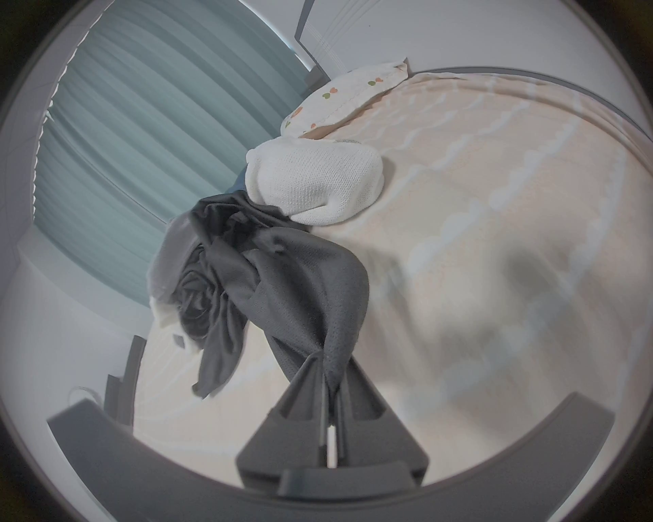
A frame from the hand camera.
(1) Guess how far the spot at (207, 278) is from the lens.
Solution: 233mm.
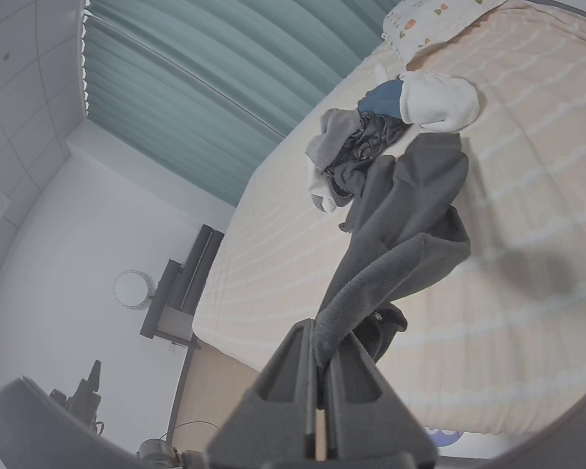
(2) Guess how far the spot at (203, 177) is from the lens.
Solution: 2795mm.
